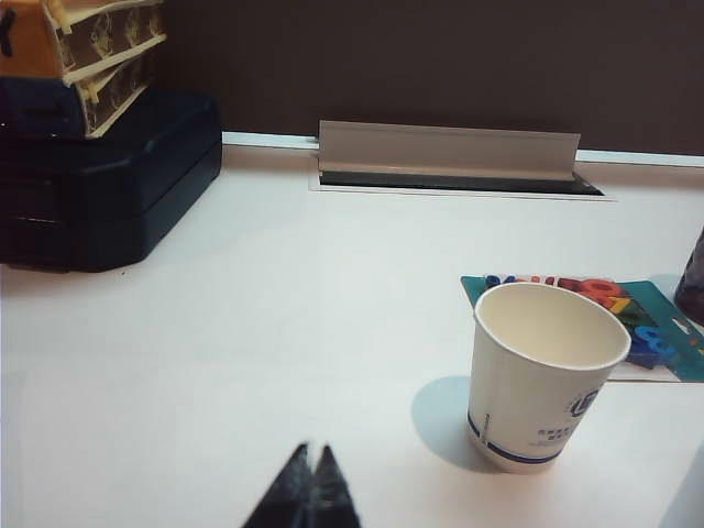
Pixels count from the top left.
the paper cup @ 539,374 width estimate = 2.7 inches
